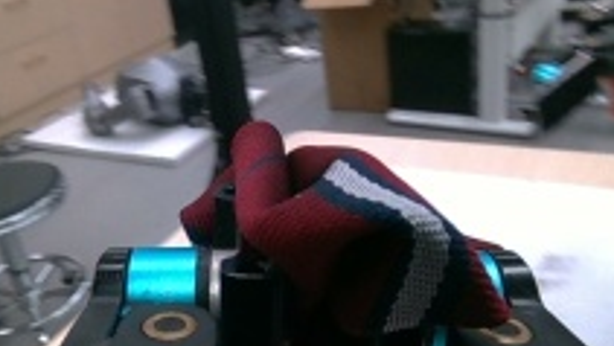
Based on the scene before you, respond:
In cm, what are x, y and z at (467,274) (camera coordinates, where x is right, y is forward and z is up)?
(1.7, 7.2, -1.1)

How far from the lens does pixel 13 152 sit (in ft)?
8.622

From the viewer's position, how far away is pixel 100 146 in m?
2.473

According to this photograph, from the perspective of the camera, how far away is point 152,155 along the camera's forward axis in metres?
2.330

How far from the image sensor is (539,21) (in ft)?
7.973

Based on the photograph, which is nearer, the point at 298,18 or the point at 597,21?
the point at 597,21

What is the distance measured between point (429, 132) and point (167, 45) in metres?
1.944

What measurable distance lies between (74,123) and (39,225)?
0.875 m

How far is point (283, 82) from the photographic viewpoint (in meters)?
2.970

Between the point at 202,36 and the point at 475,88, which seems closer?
the point at 202,36

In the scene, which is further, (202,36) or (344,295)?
(202,36)

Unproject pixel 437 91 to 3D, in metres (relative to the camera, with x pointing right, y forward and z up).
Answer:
(0.451, 2.295, 0.284)

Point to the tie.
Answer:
[353, 231]

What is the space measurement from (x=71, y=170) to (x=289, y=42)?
5.143 ft

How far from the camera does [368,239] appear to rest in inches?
2.95

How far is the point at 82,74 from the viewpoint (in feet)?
10.269

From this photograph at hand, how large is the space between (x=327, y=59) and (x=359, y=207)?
2426mm

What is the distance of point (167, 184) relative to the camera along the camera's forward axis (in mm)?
2176
